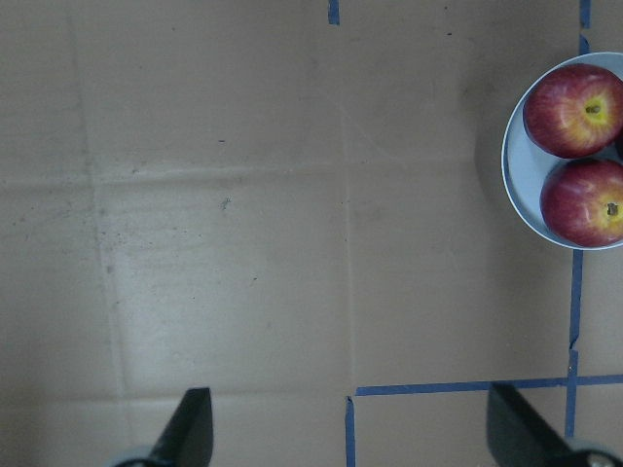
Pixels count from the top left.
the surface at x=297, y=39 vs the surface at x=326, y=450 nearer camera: The surface at x=297, y=39.
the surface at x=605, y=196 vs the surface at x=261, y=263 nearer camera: The surface at x=605, y=196.
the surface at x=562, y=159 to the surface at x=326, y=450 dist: 386 millimeters.
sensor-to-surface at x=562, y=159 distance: 434 millimeters.
